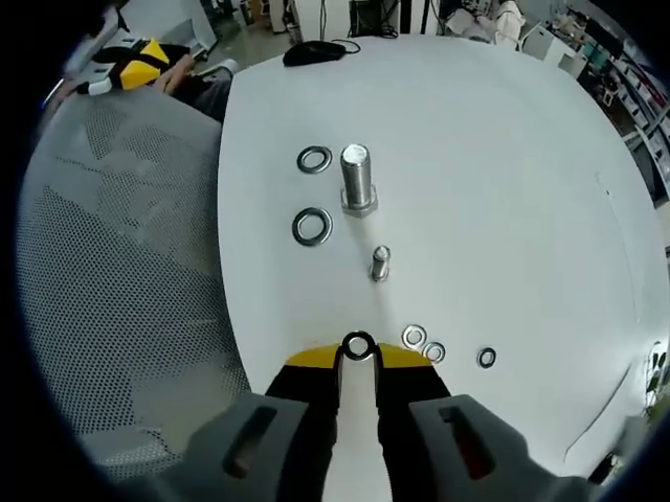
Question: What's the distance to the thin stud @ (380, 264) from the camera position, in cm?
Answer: Roughly 13.0cm.

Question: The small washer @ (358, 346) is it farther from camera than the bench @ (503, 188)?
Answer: Nope.

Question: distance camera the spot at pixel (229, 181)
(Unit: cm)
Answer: Roughly 21.8cm.

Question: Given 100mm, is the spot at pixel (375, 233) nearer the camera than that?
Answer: Nope.

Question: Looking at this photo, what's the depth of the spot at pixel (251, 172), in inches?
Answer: Roughly 8.6in.

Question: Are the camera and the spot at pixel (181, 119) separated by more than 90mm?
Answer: Yep.

